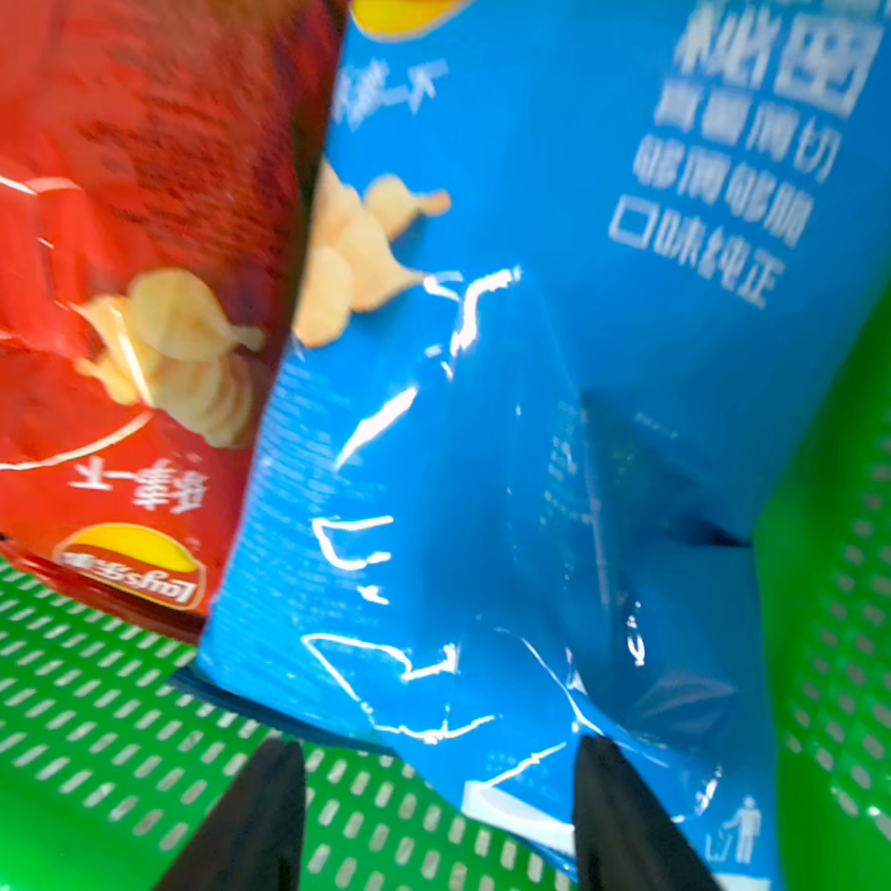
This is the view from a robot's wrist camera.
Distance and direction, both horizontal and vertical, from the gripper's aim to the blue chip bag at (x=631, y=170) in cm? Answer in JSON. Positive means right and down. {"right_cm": 3.5, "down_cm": -7.5}
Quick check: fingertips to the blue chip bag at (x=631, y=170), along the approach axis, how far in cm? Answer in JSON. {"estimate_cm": 5.9}
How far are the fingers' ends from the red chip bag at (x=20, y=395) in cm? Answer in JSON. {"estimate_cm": 14.6}
